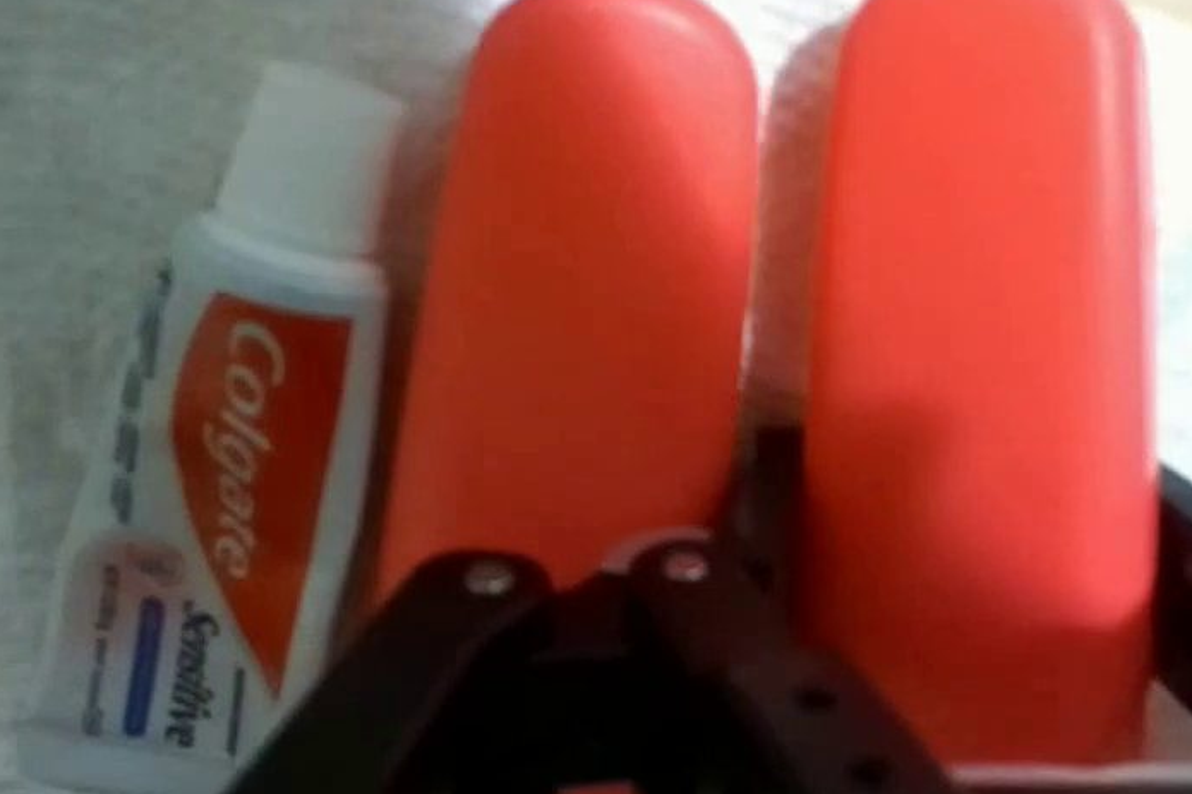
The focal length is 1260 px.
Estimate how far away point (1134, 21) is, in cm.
15.1
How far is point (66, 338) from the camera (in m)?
0.166
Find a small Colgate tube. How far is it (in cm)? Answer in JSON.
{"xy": [204, 494], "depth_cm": 15.9}
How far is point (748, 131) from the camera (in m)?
0.151
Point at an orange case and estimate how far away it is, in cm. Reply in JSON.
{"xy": [978, 271], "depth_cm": 14.2}
